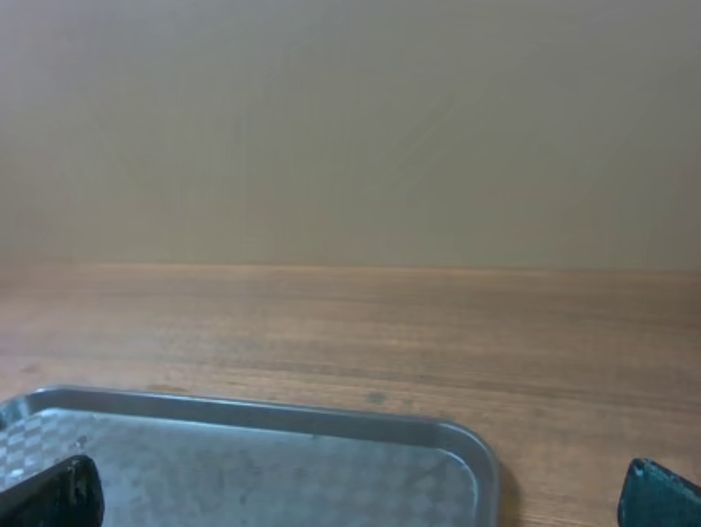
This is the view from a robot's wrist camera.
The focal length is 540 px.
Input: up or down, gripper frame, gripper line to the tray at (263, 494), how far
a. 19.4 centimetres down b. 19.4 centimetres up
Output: a. 19.4 centimetres down
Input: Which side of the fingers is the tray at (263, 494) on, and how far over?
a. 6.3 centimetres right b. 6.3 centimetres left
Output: b. 6.3 centimetres left
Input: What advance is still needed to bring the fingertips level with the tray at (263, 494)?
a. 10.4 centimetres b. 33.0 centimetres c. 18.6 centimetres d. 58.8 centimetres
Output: c. 18.6 centimetres
